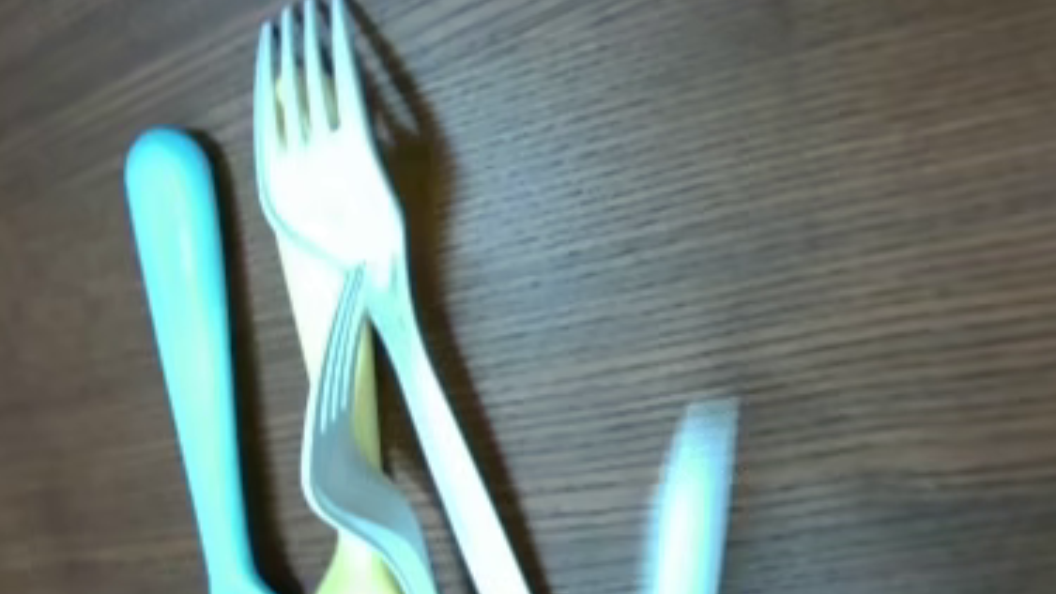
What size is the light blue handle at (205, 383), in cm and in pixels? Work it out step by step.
Actual size ≈ 10.2 cm
Edge pixels: (160, 132), (241, 577)
Size in pixels = sqrt((241 - 160)^2 + (577 - 132)^2) = 452 px
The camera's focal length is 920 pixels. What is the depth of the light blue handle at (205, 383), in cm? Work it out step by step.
Depth = focal length * actual size / size in pixels = 920 * 10.2 / 452 = 20.8 cm
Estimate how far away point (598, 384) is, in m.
0.187
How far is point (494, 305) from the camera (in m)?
0.190
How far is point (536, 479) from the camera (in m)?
0.196
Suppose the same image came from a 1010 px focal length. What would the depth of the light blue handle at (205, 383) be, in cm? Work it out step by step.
Depth = focal length * actual size / size in pixels = 1010 * 10.2 / 452 = 22.8 cm
